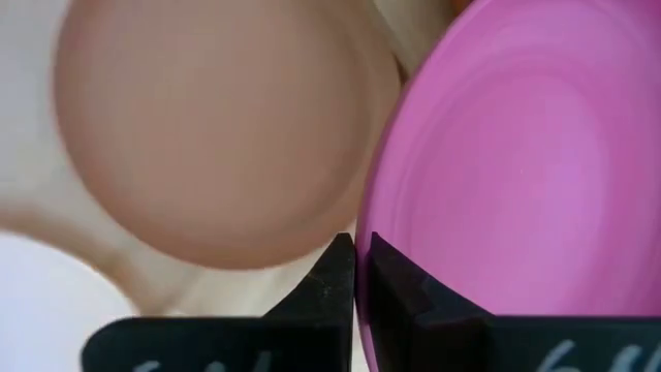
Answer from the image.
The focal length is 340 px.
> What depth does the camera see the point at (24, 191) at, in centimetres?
In camera coordinates, the point at (24, 191) has a depth of 15.8 cm.
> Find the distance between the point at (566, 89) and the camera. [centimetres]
Measured from the camera, the point at (566, 89) is 14.9 cm away.
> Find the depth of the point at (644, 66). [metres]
The range from the camera to the point at (644, 66) is 0.154 m.
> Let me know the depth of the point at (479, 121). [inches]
From the lens, the point at (479, 121) is about 5.4 in away.
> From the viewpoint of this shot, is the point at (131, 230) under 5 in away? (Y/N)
N
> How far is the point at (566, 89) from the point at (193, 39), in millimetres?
Measured point to point, the point at (566, 89) and the point at (193, 39) are 184 mm apart.
